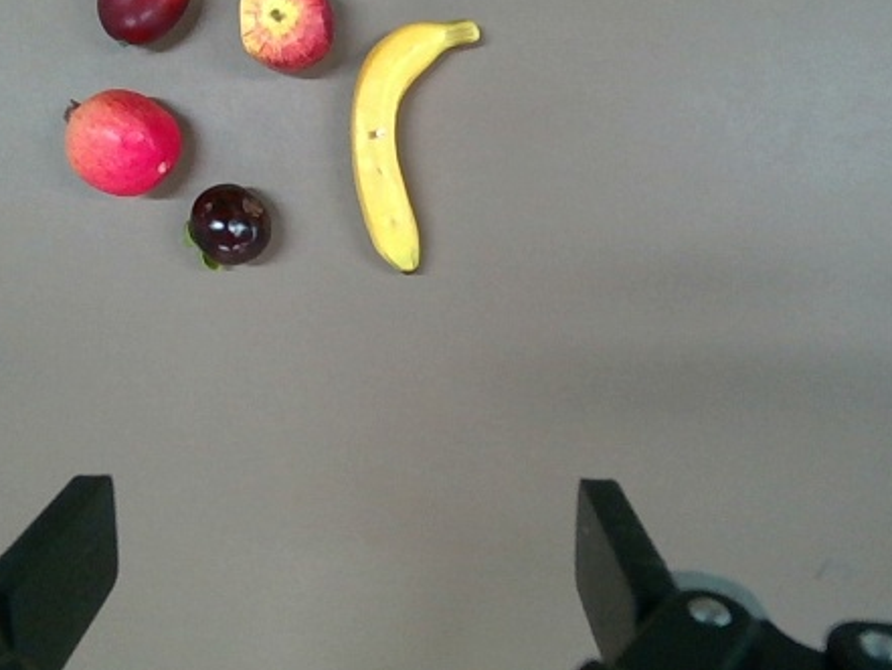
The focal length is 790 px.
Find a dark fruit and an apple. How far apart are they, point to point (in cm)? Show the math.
Dark fruit: pixel (229, 225), depth ≈ 56.8 cm
Apple: pixel (288, 21), depth ≈ 54.3 cm
Difference across the image ≈ 14.9 cm
Depth difference = 56.8 − 54.3 = 2.5 cm
Total distance = √(difference across the image² + depth difference²) = √(14.9² + 2.5²) = 15.1 cm
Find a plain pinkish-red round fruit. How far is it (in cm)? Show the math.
Location: (120, 134)
Edge pixels: (65, 142), (181, 142)
Size in the image = 181 − 65 = 116 px
True size ≈ 7.9 cm
Distance from the camera = focal length × true size ÷ size in the image = 790 × 7.9 ÷ 116 = 53.8 cm
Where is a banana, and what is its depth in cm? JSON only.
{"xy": [409, 51], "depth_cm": 57.0}
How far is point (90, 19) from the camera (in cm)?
61.1
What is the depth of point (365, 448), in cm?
62.1
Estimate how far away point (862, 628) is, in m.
0.100
